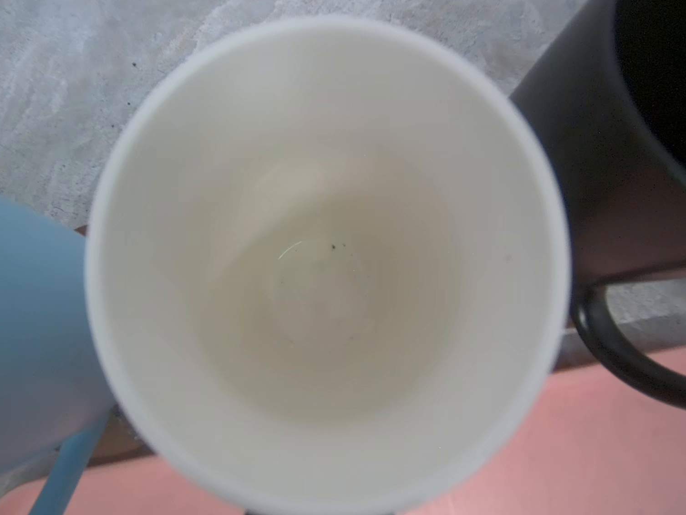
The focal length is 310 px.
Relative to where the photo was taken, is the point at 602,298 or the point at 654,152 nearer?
the point at 654,152

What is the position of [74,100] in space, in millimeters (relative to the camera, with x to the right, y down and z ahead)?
(-168, -91, 176)

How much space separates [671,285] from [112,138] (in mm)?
320

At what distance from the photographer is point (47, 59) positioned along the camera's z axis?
180 millimetres

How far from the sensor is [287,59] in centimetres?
6.2

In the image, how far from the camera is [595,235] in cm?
9.4

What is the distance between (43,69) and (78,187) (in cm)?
8.3

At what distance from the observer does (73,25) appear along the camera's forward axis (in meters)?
0.18

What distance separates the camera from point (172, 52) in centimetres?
18.6

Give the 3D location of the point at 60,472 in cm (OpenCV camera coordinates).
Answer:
(-10.5, 7.4, 10.1)

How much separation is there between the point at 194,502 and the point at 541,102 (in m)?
0.20

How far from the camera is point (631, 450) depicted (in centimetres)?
15.8

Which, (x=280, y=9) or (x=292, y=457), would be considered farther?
(x=280, y=9)

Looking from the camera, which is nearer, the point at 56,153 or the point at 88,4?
the point at 56,153

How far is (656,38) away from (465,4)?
12.4 cm

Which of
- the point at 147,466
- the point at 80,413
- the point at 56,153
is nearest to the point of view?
the point at 80,413

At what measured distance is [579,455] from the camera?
15.6 centimetres

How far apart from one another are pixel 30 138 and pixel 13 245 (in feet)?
0.55

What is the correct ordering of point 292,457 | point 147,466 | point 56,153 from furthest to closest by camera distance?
point 56,153
point 147,466
point 292,457

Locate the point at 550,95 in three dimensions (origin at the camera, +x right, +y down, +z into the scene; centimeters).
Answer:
(5.4, -4.0, 8.9)

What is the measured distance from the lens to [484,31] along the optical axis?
0.20 metres

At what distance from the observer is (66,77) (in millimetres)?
178

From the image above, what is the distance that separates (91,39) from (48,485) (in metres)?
0.23
